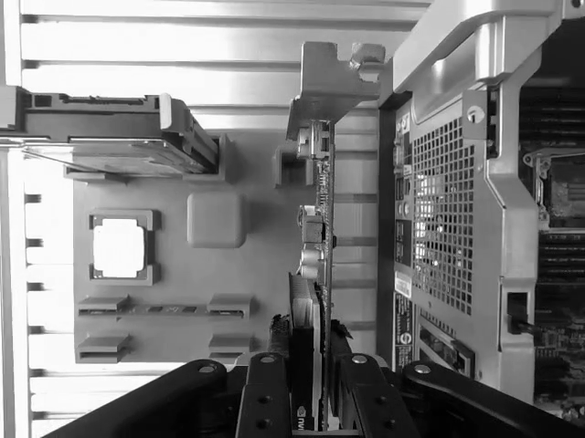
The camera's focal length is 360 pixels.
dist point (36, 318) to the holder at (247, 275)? 19.9 cm
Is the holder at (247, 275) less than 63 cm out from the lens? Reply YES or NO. YES
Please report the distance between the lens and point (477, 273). 18.6 cm
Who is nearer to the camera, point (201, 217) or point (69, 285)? point (201, 217)
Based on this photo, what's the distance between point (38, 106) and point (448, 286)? 24.1 cm
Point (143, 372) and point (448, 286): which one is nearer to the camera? point (448, 286)
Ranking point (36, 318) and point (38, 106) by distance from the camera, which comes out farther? point (36, 318)
